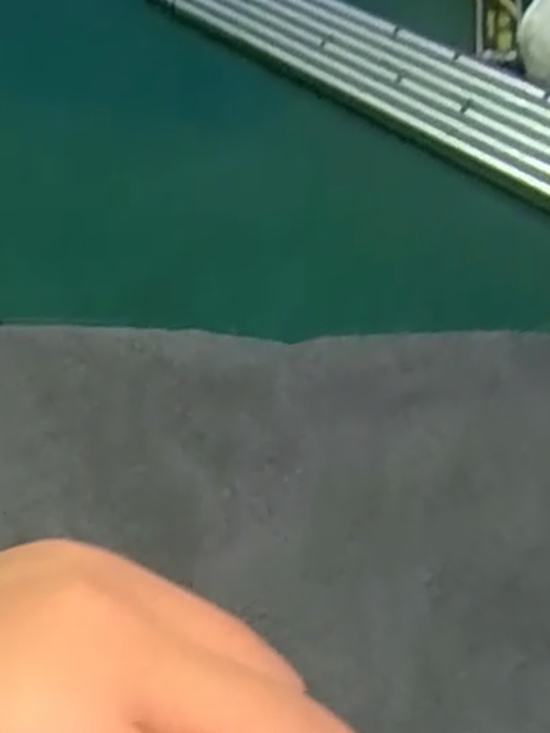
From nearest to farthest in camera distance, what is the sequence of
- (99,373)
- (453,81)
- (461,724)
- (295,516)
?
(461,724), (295,516), (99,373), (453,81)

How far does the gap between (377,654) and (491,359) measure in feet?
0.27

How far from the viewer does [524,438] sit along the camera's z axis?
21.2 cm

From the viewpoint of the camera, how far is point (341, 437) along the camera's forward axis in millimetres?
210

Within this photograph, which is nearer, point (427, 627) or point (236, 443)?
point (427, 627)

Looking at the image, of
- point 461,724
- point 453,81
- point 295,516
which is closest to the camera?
point 461,724

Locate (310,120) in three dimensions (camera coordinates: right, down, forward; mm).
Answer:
(19, -135, 519)

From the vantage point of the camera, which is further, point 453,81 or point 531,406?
point 453,81

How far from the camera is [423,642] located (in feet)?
0.58

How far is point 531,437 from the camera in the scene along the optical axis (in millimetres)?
212

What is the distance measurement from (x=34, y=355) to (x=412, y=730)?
12.8 cm

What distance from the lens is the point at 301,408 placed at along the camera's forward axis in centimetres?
21.1

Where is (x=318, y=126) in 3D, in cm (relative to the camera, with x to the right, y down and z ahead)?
(2.3, -13.2, 52.1)

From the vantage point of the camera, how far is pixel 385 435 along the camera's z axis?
8.35 inches

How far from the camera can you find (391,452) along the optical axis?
0.21 m

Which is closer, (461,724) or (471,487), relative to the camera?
(461,724)

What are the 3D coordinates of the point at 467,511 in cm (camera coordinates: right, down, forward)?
(4.1, 3.1, 19.9)

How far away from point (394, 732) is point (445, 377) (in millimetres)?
88

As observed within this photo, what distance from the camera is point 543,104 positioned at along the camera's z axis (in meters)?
0.31

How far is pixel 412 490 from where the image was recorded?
202 mm

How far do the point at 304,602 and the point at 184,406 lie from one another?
55 mm

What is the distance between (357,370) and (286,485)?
3.5 cm

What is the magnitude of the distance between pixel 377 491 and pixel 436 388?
3.4 centimetres
